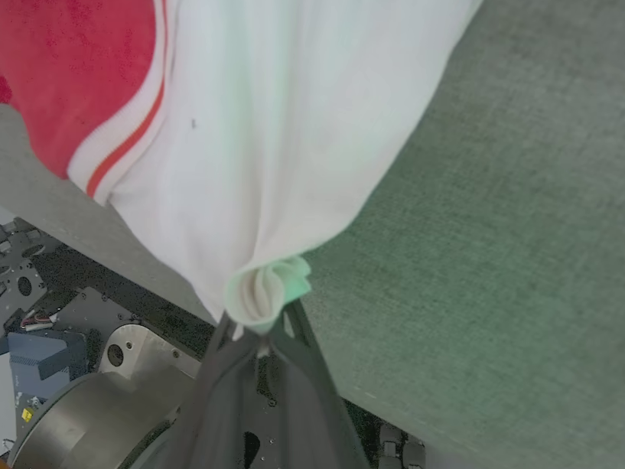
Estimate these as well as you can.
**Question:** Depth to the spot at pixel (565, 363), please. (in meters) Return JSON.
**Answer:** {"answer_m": 0.114}

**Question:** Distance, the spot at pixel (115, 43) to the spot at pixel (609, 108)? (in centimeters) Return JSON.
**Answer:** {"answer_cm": 13.4}

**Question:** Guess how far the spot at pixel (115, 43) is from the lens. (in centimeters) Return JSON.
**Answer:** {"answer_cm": 11.0}

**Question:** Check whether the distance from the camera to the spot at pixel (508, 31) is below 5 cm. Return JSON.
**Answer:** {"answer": false}

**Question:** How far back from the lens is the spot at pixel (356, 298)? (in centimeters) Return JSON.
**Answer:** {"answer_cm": 12.6}

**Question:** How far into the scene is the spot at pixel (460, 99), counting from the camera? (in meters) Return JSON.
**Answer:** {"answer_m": 0.104}

